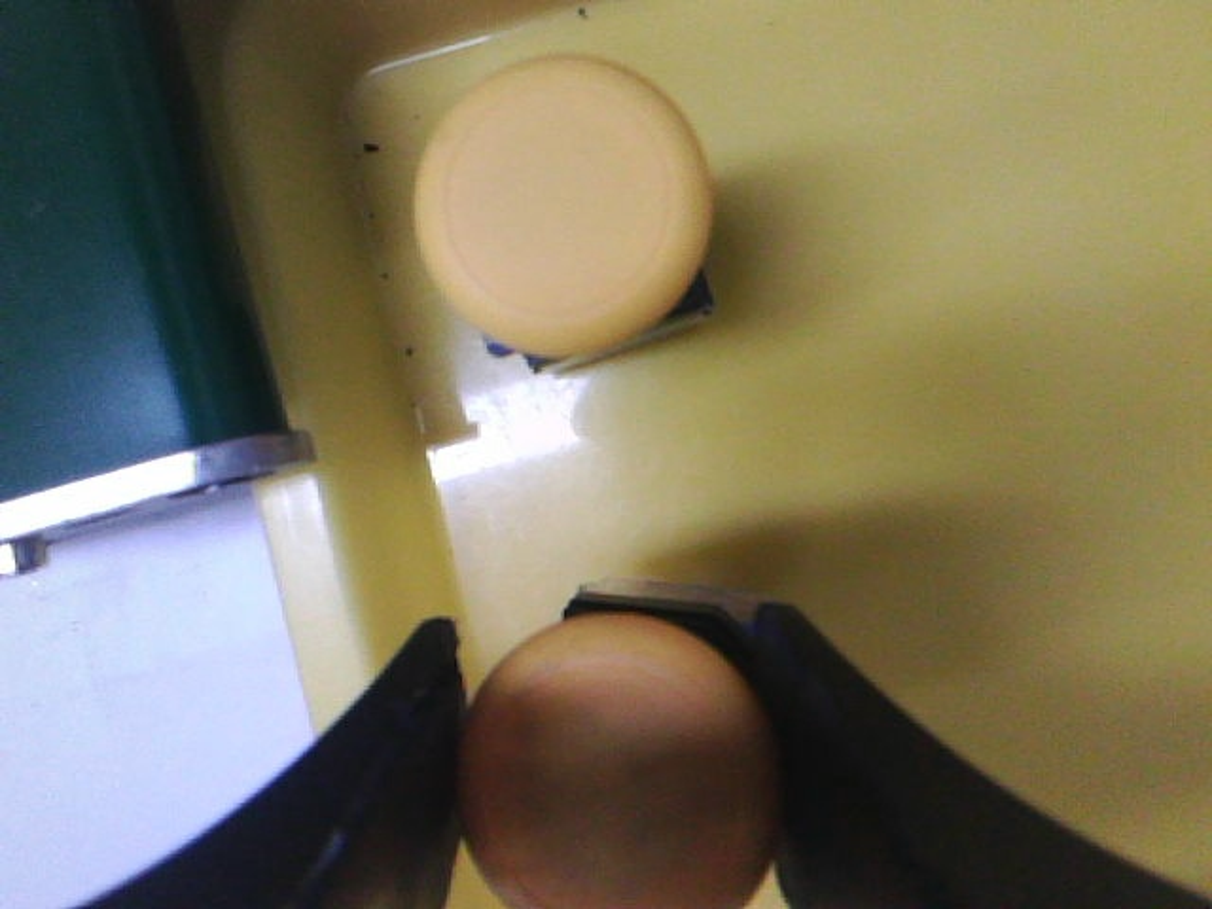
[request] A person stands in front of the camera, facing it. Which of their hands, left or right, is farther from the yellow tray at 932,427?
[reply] right
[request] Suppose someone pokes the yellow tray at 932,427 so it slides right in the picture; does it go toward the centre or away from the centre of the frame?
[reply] away from the centre
